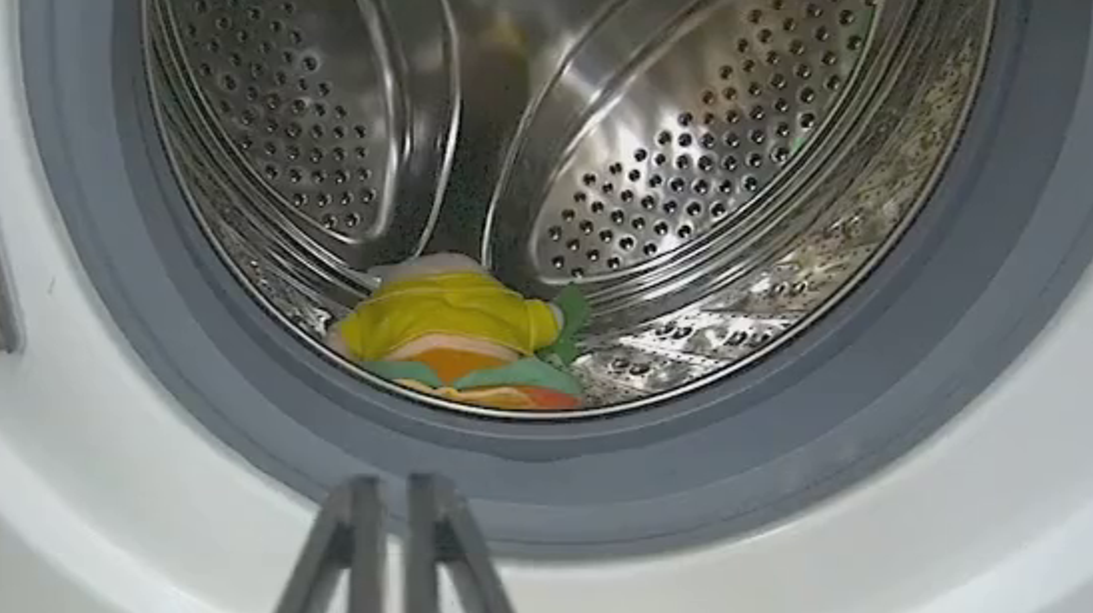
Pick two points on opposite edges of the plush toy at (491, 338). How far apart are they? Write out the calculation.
Real span ≈ 12.1 cm
Endpoints: (365, 300), (570, 362)
Apparent span = √((570 - 365)² + (362 - 300)²) = 214 px
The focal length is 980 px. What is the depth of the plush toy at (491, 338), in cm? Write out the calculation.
Depth = focal length · real span / apparent span = 980 · 12.1 / 214 = 55.4 cm
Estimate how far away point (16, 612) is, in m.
0.401
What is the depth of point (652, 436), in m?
0.419
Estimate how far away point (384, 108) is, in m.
0.683
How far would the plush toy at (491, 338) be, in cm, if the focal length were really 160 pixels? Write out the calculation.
Depth = focal length · real span / apparent span = 160 · 12.1 / 214 = 9.0 cm
